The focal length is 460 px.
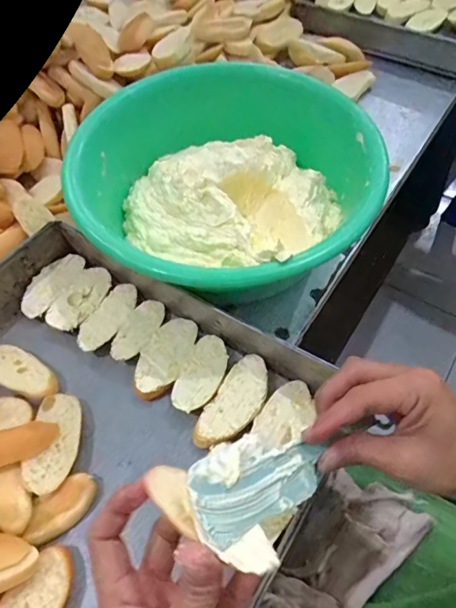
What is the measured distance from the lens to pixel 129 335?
18.10 inches

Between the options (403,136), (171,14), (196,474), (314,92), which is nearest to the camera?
(196,474)

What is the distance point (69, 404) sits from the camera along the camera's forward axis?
1.402 ft

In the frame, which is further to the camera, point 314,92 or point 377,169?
point 314,92

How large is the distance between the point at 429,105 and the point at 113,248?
546 millimetres

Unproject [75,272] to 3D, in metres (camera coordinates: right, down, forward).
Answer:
(-0.166, -0.034, 0.500)

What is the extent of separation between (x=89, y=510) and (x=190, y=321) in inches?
7.60

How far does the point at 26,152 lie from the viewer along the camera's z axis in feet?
1.905

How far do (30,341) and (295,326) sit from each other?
0.274 m

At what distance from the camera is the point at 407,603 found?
13.71 inches

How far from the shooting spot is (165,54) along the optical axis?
1.913 ft

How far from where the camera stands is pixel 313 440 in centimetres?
28.1

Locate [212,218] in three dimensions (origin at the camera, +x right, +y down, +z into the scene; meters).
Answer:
(-0.015, -0.087, 0.464)

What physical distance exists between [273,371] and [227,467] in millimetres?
217

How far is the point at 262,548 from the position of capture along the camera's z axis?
0.222 metres

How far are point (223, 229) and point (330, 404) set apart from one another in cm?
23.1

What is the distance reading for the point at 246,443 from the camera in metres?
0.257

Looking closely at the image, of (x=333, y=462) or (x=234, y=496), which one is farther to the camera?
(x=333, y=462)

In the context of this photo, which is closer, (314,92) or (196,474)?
(196,474)

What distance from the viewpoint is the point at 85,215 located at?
0.418 meters

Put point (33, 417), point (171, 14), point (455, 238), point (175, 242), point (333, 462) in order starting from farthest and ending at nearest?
point (455, 238)
point (171, 14)
point (175, 242)
point (33, 417)
point (333, 462)

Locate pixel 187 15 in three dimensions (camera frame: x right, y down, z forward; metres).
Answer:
(-0.070, -0.498, 0.790)

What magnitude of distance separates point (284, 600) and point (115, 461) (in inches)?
7.07
